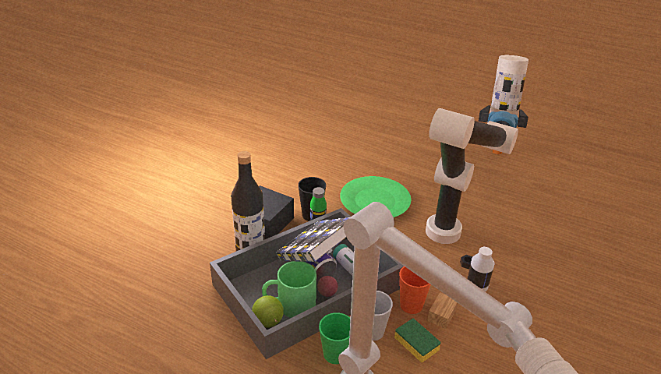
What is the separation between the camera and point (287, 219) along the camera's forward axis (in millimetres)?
1588

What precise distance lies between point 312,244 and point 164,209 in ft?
1.83

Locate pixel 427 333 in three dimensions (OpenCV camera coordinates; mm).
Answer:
(212, 321, 1275)

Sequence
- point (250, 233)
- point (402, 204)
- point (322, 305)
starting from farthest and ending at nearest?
point (402, 204) → point (250, 233) → point (322, 305)

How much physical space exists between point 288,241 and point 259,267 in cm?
9.5

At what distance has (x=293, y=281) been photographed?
54.27 inches

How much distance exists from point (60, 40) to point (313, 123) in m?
1.31

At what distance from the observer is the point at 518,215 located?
1664 mm

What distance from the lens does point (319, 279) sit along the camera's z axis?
55.20 inches

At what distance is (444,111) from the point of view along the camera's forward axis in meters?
1.29

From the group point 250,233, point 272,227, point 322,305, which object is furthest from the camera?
point 272,227

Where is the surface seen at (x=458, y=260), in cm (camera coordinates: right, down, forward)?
(33.1, 19.0, 150.6)

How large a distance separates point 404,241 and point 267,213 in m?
0.65

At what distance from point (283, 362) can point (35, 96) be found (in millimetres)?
1518

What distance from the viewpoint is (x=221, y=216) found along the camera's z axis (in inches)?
63.80

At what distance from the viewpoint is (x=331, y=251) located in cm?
150.0

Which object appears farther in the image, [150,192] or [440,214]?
[150,192]

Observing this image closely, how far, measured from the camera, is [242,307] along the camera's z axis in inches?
49.83

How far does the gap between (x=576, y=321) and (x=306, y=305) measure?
0.63 meters

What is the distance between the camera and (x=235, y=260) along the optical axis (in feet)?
4.59

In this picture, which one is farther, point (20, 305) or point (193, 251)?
point (193, 251)

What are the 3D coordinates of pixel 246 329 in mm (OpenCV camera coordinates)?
(-185, 314, 1290)
